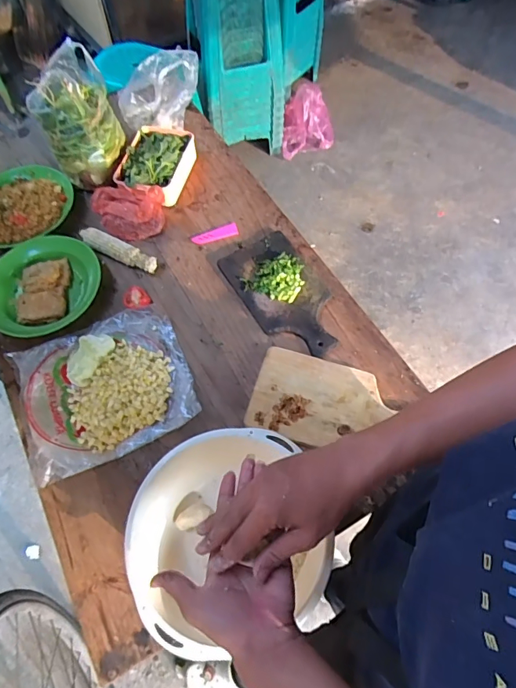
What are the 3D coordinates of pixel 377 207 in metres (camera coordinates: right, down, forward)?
(0.515, -0.588, 1.882)

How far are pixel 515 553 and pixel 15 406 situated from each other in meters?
0.728

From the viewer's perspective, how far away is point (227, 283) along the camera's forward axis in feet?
2.613

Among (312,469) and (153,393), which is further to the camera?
(153,393)

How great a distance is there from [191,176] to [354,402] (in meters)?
0.585

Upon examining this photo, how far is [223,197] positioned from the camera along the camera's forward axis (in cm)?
90.2

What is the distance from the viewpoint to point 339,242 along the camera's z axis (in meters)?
1.800

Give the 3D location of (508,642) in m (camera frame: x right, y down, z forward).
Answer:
(0.132, 0.157, 0.230)

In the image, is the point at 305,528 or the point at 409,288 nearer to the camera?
the point at 305,528

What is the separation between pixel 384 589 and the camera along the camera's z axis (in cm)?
43.1

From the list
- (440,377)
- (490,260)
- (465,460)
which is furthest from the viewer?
(490,260)

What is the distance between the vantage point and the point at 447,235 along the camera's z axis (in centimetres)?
179.3

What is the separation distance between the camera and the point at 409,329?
5.288 ft

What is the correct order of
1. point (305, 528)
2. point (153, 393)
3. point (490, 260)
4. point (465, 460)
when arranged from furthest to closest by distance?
point (490, 260), point (153, 393), point (305, 528), point (465, 460)

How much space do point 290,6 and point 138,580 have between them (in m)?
2.163

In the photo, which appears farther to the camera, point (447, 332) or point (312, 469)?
point (447, 332)

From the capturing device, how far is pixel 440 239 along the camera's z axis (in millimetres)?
1788

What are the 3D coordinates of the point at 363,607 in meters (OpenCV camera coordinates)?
(0.111, 0.277, 0.460)

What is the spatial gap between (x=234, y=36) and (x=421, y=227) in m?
1.023

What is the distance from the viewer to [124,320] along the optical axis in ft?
2.489

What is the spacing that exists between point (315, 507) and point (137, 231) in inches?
25.86

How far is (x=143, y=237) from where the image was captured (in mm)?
862

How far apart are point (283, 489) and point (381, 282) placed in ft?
4.628
